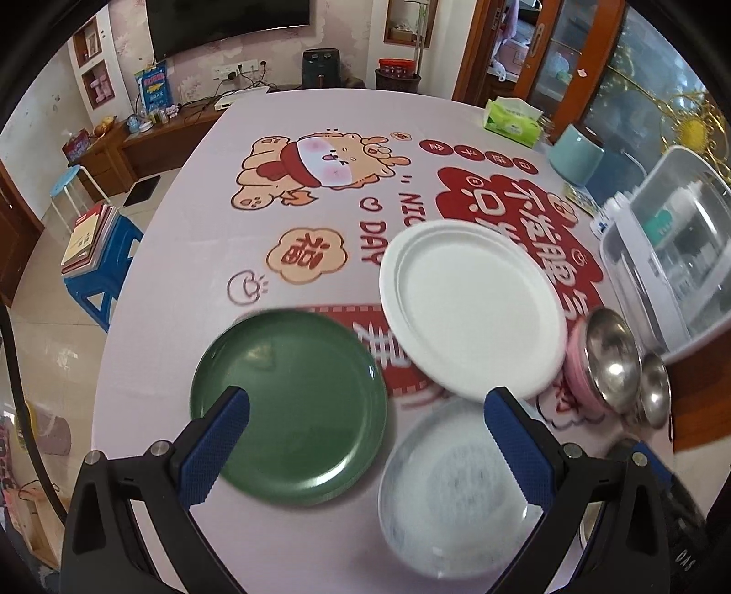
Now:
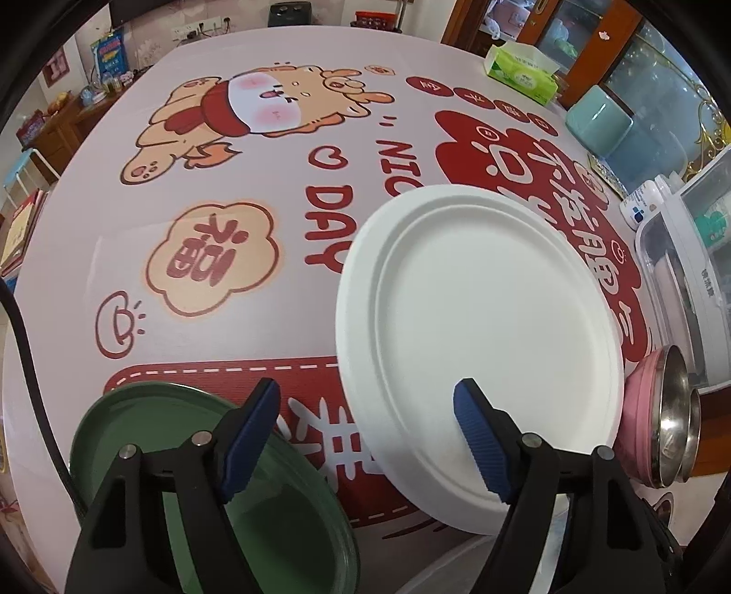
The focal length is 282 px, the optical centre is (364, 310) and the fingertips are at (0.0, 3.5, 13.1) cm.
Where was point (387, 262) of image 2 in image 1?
[403, 260]
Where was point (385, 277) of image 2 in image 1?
[402, 267]
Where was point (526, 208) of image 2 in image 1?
[493, 231]
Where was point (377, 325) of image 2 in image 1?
[398, 290]
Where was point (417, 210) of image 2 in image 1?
[420, 233]
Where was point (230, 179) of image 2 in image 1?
[313, 214]
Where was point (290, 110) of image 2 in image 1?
[344, 171]
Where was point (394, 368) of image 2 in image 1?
[408, 309]
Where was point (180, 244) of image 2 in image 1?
[288, 248]
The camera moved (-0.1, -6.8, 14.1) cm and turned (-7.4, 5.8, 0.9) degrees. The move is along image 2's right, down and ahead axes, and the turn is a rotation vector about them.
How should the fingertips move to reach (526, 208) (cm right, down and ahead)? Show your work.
In image 1: (493, 231)
Lens distortion: too large to triangulate
Estimated depth: about 18.8 cm
Right of the camera: about 13.0 cm
Down from the camera: about -8.2 cm
Offset = (right, down, depth) - fingertips = (13.0, -8.2, 18.8) - (0.0, 3.5, 13.1) = (13.0, -11.7, 5.7) cm
Would the fingertips close on that exact spot? no
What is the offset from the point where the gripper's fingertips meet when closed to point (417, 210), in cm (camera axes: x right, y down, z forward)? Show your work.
In image 1: (420, 233)
Lens distortion: too large to triangulate
Estimated depth: about 16.0 cm
Right of the camera: about 3.2 cm
Down from the camera: about -6.0 cm
Offset = (right, down, depth) - fingertips = (3.2, -6.0, 16.0) - (0.0, 3.5, 13.1) = (3.2, -9.5, 2.9) cm
Would the fingertips close on that exact spot? no
